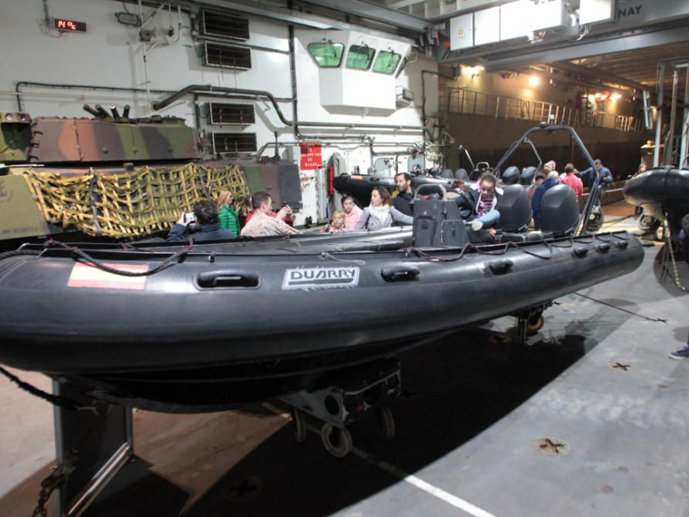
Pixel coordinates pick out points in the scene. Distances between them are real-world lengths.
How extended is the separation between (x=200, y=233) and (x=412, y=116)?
11.4 meters

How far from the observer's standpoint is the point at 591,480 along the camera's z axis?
237 cm

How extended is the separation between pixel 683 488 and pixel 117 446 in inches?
112

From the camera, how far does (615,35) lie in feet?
36.4

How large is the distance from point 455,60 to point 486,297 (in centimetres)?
1232

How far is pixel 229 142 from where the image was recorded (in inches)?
383

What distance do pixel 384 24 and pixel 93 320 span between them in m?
12.9

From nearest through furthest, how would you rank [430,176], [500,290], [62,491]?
[62,491] → [500,290] → [430,176]

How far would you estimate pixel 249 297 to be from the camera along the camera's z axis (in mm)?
2089

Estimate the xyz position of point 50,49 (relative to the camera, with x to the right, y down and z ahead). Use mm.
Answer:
(-4549, -3230, 7556)

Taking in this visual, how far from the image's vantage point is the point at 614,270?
3982mm

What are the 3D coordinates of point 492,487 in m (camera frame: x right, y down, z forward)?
(0.71, 1.11, 2.36)

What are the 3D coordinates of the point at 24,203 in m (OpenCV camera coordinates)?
(-3.28, -0.56, 5.00)

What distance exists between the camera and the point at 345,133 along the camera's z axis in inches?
485

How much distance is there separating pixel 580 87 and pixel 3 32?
20992mm

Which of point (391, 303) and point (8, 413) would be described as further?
point (8, 413)

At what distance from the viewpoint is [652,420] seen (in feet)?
9.45

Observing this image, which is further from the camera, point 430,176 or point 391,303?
point 430,176

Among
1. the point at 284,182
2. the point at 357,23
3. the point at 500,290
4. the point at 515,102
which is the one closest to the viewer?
the point at 500,290

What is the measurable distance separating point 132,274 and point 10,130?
4.76 meters

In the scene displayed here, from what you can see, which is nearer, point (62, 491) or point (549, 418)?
point (62, 491)

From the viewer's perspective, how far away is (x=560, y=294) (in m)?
3.44

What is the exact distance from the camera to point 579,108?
841 inches
